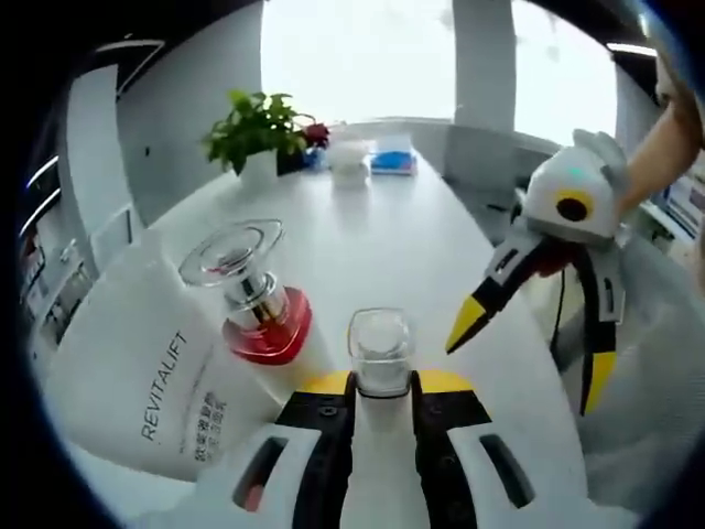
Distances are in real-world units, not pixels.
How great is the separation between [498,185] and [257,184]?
57.48 inches

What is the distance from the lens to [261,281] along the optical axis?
0.082 metres

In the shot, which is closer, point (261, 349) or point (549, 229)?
point (261, 349)

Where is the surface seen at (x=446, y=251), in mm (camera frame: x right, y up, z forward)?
(111, 30, 352)

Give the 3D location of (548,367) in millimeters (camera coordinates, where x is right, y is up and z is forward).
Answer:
(183, -102, 181)

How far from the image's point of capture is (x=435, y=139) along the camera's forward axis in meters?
1.833

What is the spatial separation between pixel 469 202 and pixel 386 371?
1.389m

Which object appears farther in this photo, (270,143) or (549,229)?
(270,143)

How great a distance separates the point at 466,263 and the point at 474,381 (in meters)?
0.185

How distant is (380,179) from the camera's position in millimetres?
671

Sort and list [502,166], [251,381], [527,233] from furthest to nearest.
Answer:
[502,166] → [527,233] → [251,381]

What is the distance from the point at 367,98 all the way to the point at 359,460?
7.352 ft

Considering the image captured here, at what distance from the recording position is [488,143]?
1216 millimetres

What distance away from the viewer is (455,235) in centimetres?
39.1

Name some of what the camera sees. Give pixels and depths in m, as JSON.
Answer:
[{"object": "small white bottle", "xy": [380, 364], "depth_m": 0.098}, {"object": "potted plant", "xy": [260, 137], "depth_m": 0.550}, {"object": "pump bottle", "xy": [260, 314], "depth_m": 0.083}]

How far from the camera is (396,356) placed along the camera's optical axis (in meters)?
0.100

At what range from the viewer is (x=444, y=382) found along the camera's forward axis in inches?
3.52

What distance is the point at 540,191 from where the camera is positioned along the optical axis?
0.119 meters
